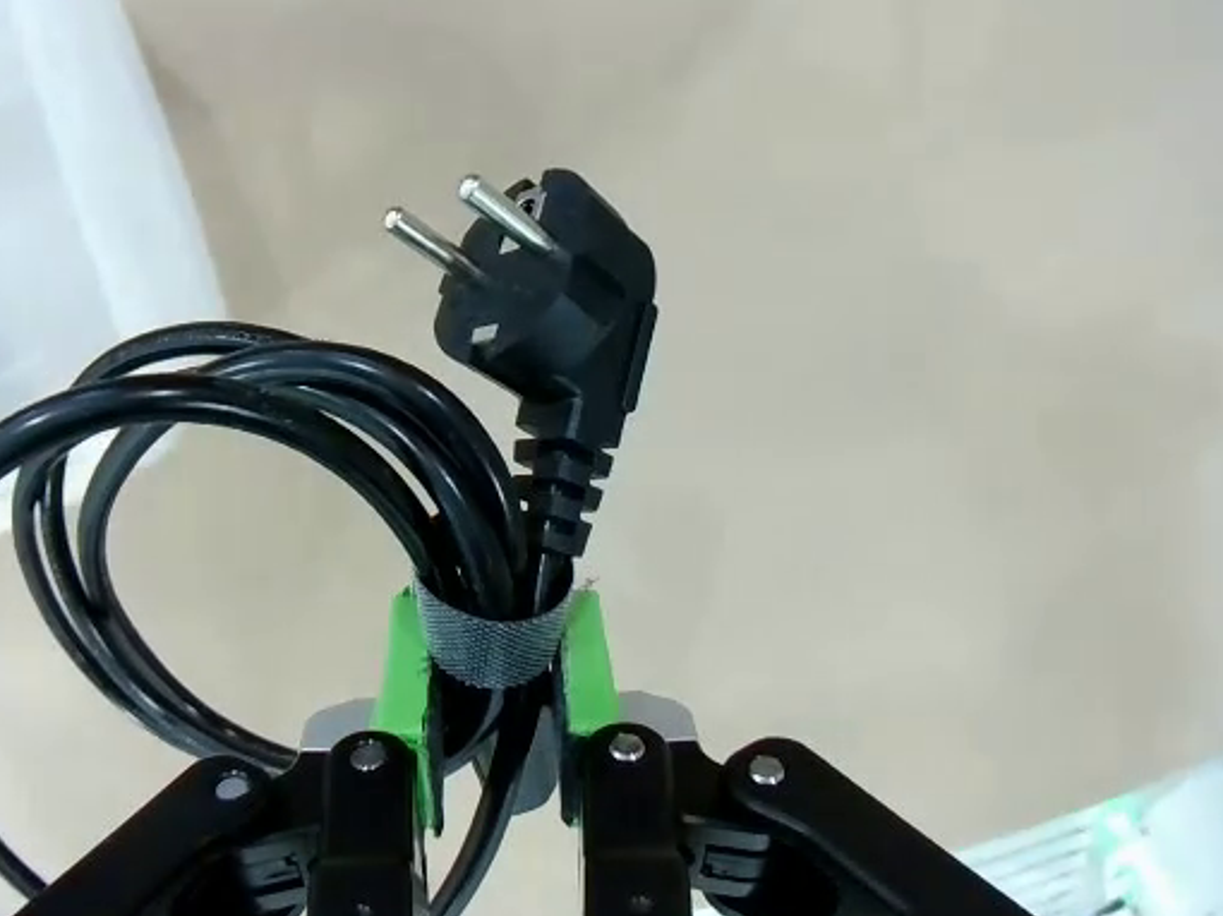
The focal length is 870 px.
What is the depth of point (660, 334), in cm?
34.3
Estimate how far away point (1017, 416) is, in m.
0.342
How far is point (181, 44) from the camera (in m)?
0.318
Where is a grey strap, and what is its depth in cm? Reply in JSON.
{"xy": [495, 655], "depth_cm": 13.0}
